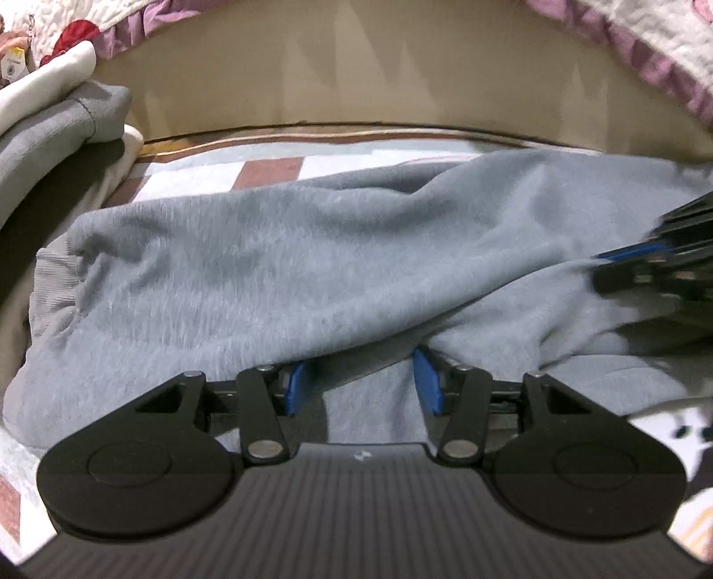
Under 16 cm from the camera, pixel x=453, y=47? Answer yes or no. No
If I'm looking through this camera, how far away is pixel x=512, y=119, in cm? 33.3 cm
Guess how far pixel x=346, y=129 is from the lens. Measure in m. 0.372 m
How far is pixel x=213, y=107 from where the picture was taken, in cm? 35.1 cm
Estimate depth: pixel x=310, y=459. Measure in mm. 62 mm
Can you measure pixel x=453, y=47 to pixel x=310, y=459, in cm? 38.0 cm
